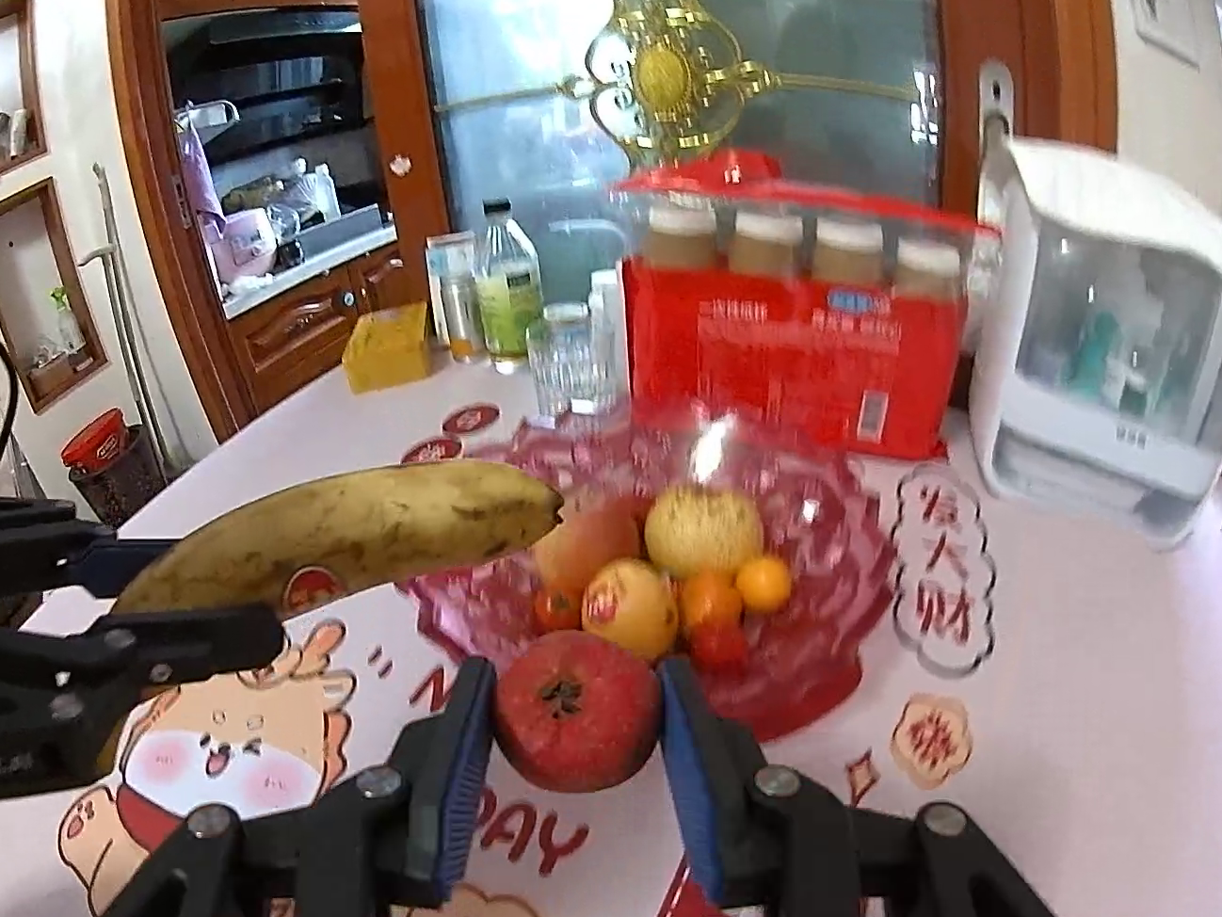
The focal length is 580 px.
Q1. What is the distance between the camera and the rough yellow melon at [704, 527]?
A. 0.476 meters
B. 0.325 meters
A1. B. 0.325 meters

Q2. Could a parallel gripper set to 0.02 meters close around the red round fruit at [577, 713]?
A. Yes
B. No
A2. B. No

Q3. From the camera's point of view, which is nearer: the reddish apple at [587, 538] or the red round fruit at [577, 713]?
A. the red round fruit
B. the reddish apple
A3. A. the red round fruit

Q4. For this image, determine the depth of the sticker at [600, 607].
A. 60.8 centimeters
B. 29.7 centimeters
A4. B. 29.7 centimeters

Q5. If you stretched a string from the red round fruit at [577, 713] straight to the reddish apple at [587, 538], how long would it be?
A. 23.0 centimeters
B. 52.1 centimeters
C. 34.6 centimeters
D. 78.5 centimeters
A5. A. 23.0 centimeters

